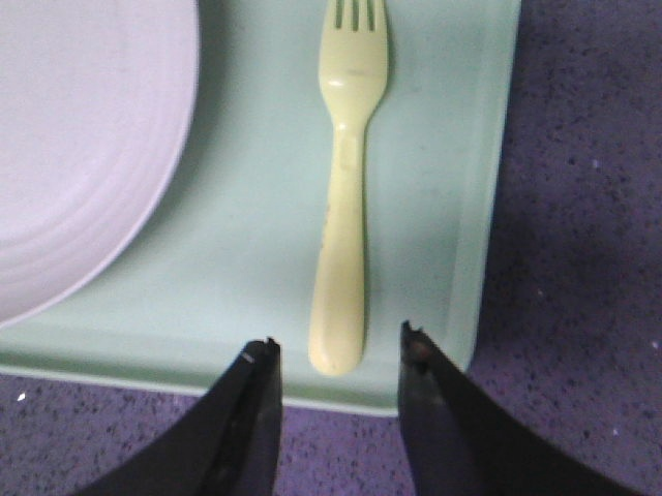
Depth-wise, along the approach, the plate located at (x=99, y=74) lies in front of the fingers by 0.117 metres.
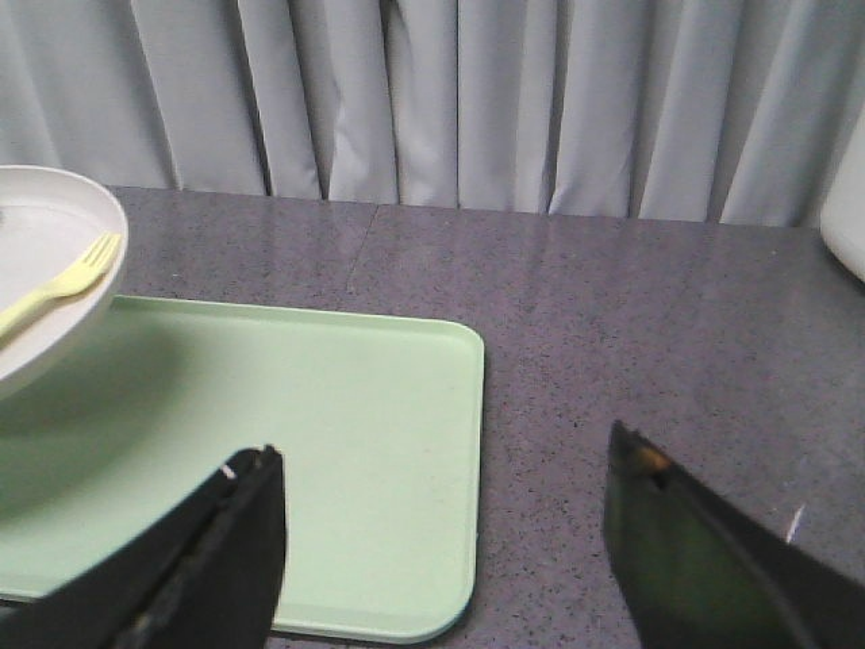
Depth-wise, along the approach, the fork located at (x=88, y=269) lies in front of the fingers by 0.299 metres.
